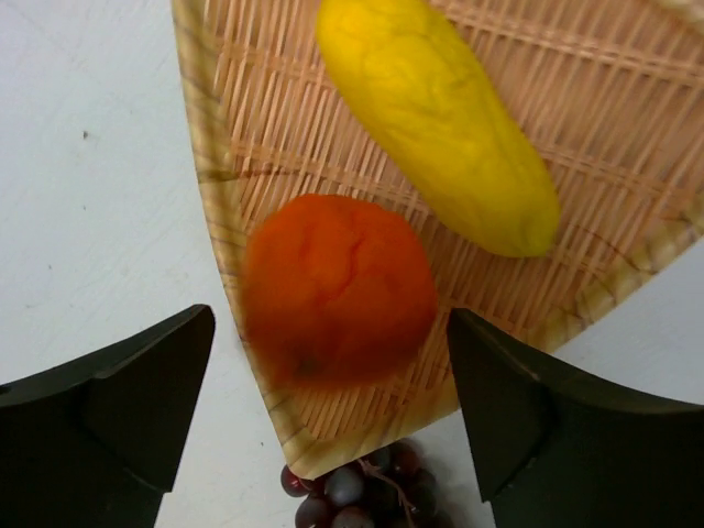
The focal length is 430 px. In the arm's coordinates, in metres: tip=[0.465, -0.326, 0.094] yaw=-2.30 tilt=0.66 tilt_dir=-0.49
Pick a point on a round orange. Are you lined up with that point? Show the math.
Round orange: pixel (338, 296)
Going straight down, the gripper lands at: (328, 316)
Offset right in the image ≈ 0.005 m
Offset up in the image ≈ 0.010 m
Image right, in the arm's axes = (cos(yaw), sin(yaw)) = (cos(-2.30), sin(-2.30)) = (-0.666, -0.746)
Image up, in the arm's axes = (-sin(yaw), cos(yaw)) = (0.746, -0.666)
Move = offset right × image right + offset up × image up = 0.005 × (-0.666, -0.746) + 0.010 × (0.746, -0.666) = (0.004, -0.010) m
Goal = tip + move = (0.465, -0.326) + (0.004, -0.010) = (0.469, -0.336) m
Length of the move = √(0.004² + (-0.010)²) = 0.011 m
Lined up (within 0.02 m)? 0.011 < 0.02, so yes
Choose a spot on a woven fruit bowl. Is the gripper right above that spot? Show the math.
Woven fruit bowl: pixel (597, 77)
Going straight down, the gripper lands at: (328, 316)
Offset right in the image ≈ 0.093 m
Offset up in the image ≈ 0.083 m
Image right, in the arm's axes = (cos(yaw), sin(yaw)) = (cos(-2.30), sin(-2.30)) = (-0.666, -0.746)
Image up, in the arm's axes = (-sin(yaw), cos(yaw)) = (0.746, -0.666)
Move = offset right × image right + offset up × image up = 0.093 × (-0.666, -0.746) + 0.083 × (0.746, -0.666) = (0.000, -0.125) m
Goal = tip + move = (0.465, -0.326) + (0.000, -0.125) = (0.465, -0.451) m
Length of the move = √(0.000² + (-0.125)²) = 0.125 m
Lined up (within 0.02 m)? 0.125 ≥ 0.02, so no
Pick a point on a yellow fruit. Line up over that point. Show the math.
Yellow fruit: pixel (404, 72)
Going straight down, the gripper lands at: (328, 316)
Offset right in the image ≈ 0.023 m
Offset up in the image ≈ 0.081 m
Image right, in the arm's axes = (cos(yaw), sin(yaw)) = (cos(-2.30), sin(-2.30)) = (-0.666, -0.746)
Image up, in the arm's axes = (-sin(yaw), cos(yaw)) = (0.746, -0.666)
Move = offset right × image right + offset up × image up = 0.023 × (-0.666, -0.746) + 0.081 × (0.746, -0.666) = (0.045, -0.071) m
Goal = tip + move = (0.465, -0.326) + (0.045, -0.071) = (0.510, -0.397) m
Length of the move = √(0.045² + (-0.071)²) = 0.084 m
Lined up already (within 0.02 m)? 0.084 ≥ 0.02, so no
